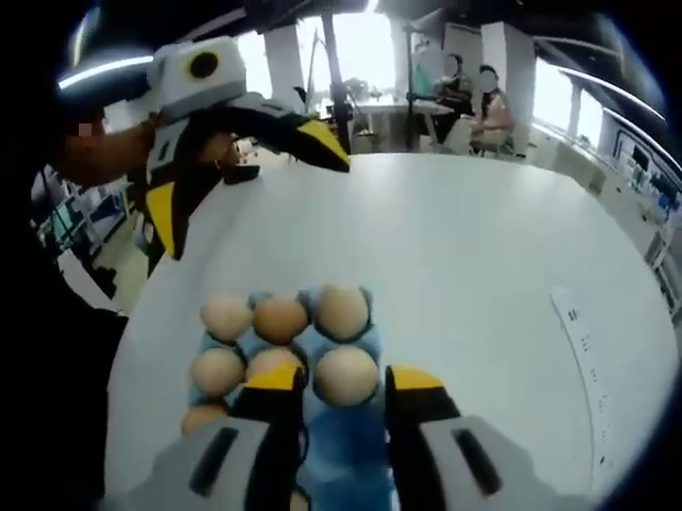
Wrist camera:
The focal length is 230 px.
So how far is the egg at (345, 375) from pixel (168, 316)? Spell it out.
Twenty centimetres.

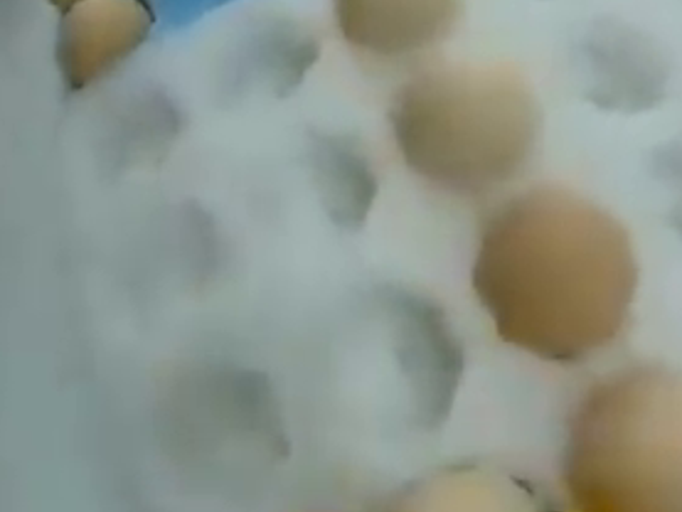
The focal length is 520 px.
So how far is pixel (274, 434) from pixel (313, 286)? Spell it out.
Four centimetres.

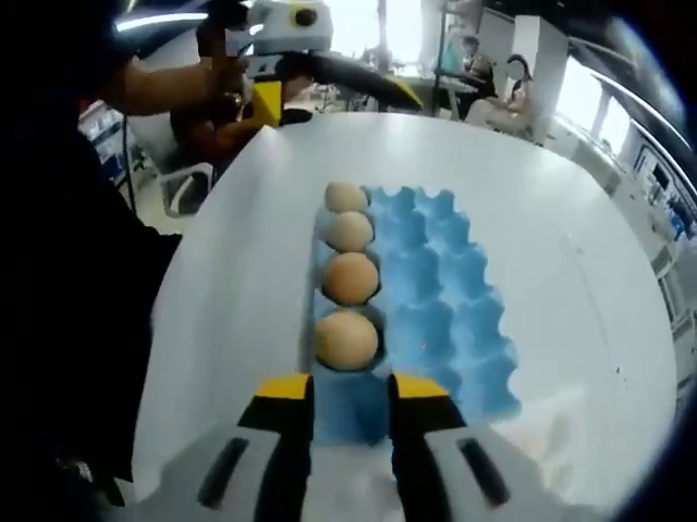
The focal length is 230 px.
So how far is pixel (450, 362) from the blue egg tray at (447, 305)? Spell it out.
Four centimetres.

